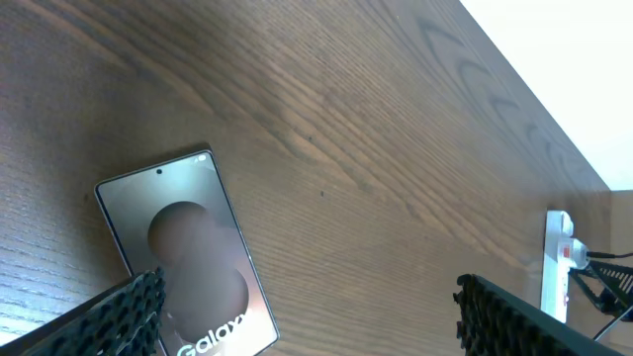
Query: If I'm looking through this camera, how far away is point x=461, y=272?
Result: 43.8 centimetres
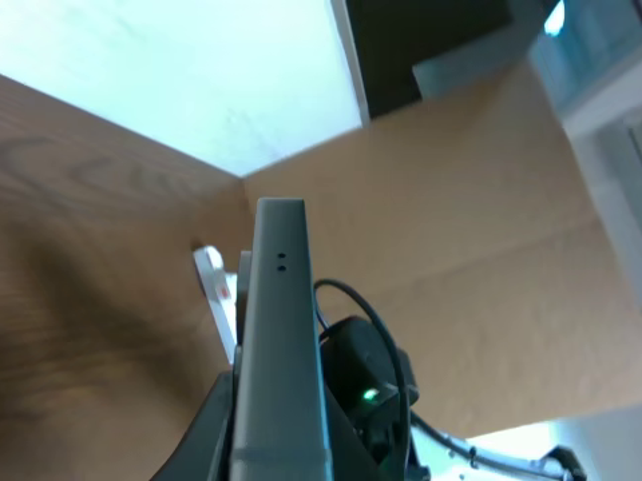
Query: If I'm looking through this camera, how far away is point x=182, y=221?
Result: 75.0 centimetres
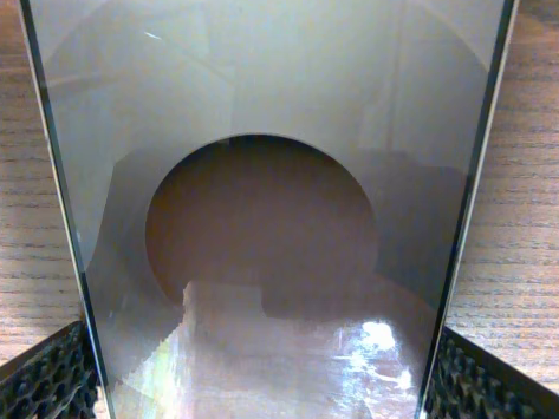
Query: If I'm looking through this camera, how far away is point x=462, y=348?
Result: 7.8 centimetres
